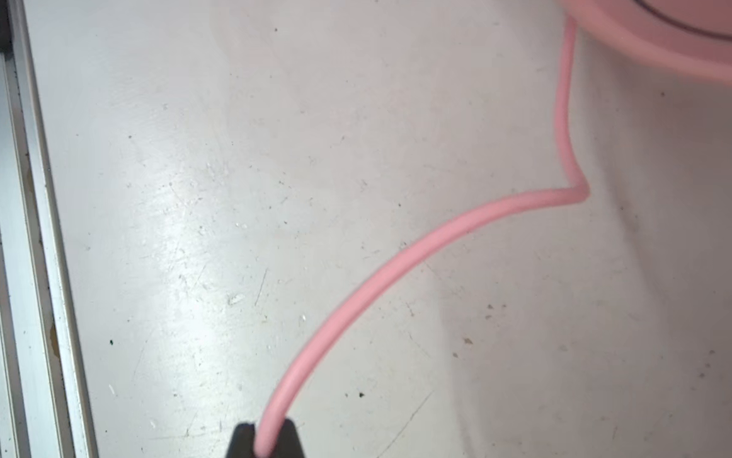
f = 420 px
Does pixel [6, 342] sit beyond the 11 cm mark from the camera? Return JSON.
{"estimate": true}
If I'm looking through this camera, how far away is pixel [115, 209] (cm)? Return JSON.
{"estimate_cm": 24.0}
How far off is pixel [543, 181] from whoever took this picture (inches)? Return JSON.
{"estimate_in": 10.0}
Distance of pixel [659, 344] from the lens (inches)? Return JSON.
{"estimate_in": 9.9}
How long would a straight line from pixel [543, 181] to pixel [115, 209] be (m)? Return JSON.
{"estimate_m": 0.249}
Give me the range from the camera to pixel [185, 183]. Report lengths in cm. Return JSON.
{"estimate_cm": 24.4}
